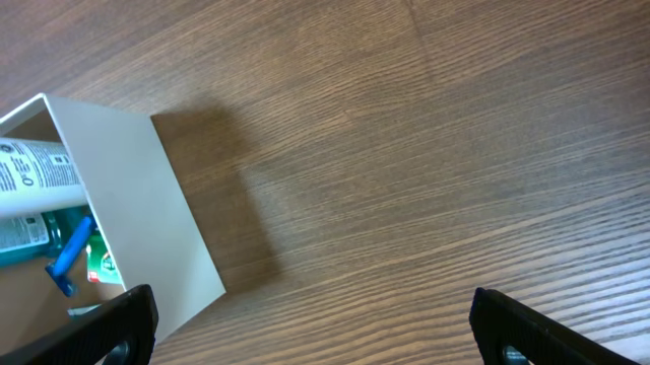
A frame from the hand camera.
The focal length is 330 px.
> How far to the side of the end effector does the green packet at pixel (103, 272) lie?
20.3 cm left
> Robot self-check: advance 30 cm in gripper direction; still short of the green packet at pixel (103, 272)? Write 1 for yes and 0 for no.
0
